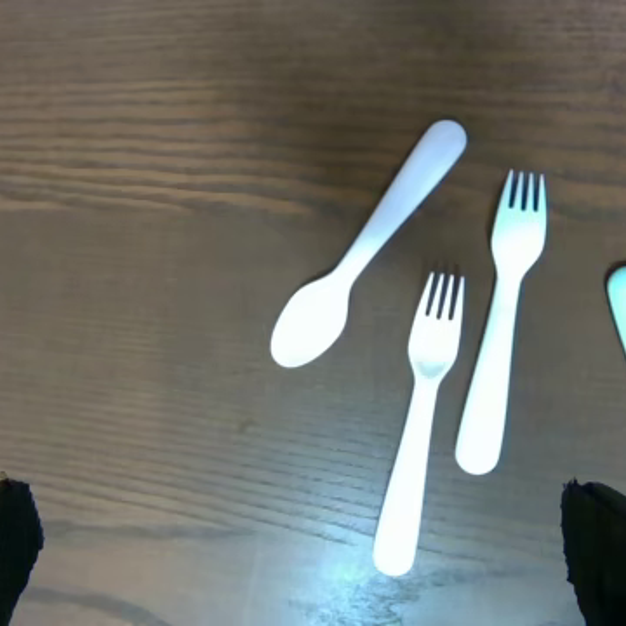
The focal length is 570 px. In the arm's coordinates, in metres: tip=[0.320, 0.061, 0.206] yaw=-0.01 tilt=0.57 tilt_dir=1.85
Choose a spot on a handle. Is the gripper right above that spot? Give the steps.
Handle: pixel (399, 522)
Spot straight below the gripper: (360, 410)
Error right in the image: about 0.021 m
Error up in the image: about -0.059 m
Image right, in the arm's axes = (cos(yaw), sin(yaw)) = (cos(-0.01), sin(-0.01)) = (1.000, -0.010)
Image up, in the arm's axes = (-sin(yaw), cos(yaw)) = (0.010, 1.000)
Move = error right * image right + error up * image up = 0.021 * (1.000, -0.010) + (-0.059) * (0.010, 1.000) = (0.020, -0.059) m
Target = tip + move = (0.320, 0.061) + (0.020, -0.059) = (0.340, 0.002) m
Length of the move = sqrt(0.020^2 + (-0.059)^2) = 0.062 m
Lined up (within 0.02 m)? 0.062 >= 0.02, so no
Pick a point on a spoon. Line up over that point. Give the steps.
Spoon: pixel (313, 315)
Spot straight below the gripper: (360, 410)
Error right in the image: about -0.025 m
Error up in the image: about 0.051 m
Image right, in the arm's axes = (cos(yaw), sin(yaw)) = (cos(-0.01), sin(-0.01)) = (1.000, -0.010)
Image up, in the arm's axes = (-sin(yaw), cos(yaw)) = (0.010, 1.000)
Move = error right * image right + error up * image up = -0.025 * (1.000, -0.010) + 0.051 * (0.010, 1.000) = (-0.024, 0.051) m
Target = tip + move = (0.320, 0.061) + (-0.024, 0.051) = (0.296, 0.112) m
Length of the move = sqrt((-0.024)^2 + 0.051^2) = 0.056 m
Already lined up (within 0.02 m)? 0.056 >= 0.02, so no
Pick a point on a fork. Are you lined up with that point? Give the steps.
Fork: pixel (437, 322)
Spot straight below the gripper: (360, 410)
Error right in the image: about 0.042 m
Error up in the image: about 0.047 m
Image right, in the arm's axes = (cos(yaw), sin(yaw)) = (cos(-0.01), sin(-0.01)) = (1.000, -0.010)
Image up, in the arm's axes = (-sin(yaw), cos(yaw)) = (0.010, 1.000)
Move = error right * image right + error up * image up = 0.042 * (1.000, -0.010) + 0.047 * (0.010, 1.000) = (0.042, 0.047) m
Target = tip + move = (0.320, 0.061) + (0.042, 0.047) = (0.362, 0.108) m
Length of the move = sqrt(0.042^2 + 0.047^2) = 0.063 m
Lined up (within 0.02 m)? 0.063 >= 0.02, so no
